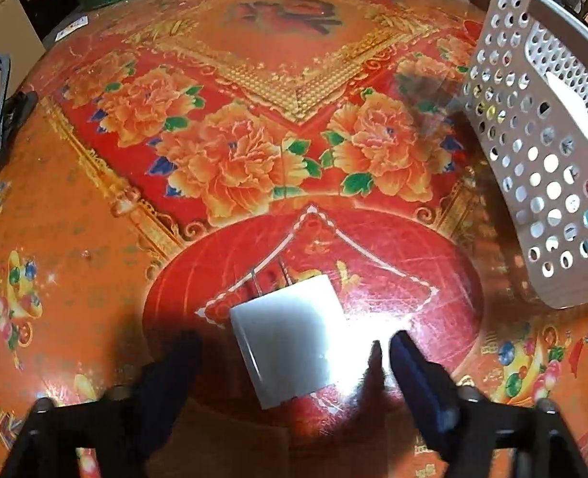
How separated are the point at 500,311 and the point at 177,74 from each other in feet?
0.960

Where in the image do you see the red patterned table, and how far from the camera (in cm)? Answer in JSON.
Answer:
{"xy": [256, 96], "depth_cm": 19.6}

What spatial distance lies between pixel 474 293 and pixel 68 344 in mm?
229

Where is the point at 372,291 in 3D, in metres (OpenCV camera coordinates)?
(0.039, 0.025, 0.141)

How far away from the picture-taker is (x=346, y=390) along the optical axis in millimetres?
121

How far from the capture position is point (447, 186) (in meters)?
0.168

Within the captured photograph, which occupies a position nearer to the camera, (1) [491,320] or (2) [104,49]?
(1) [491,320]

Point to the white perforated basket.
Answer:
[578,154]

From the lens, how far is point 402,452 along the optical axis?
0.108 meters

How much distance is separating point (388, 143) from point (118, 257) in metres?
0.178

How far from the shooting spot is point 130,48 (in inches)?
9.39

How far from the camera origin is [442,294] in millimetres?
140

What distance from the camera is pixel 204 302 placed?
13.7 centimetres

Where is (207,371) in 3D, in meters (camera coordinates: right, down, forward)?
(-0.040, 0.061, 0.124)

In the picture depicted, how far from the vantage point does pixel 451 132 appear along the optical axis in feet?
0.619

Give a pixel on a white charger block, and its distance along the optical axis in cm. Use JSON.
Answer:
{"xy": [292, 336], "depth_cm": 10.3}

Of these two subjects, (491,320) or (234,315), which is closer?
(234,315)

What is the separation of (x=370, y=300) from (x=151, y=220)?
126 mm

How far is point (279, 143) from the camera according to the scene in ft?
0.581

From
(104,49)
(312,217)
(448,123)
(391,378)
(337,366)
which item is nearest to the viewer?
(337,366)
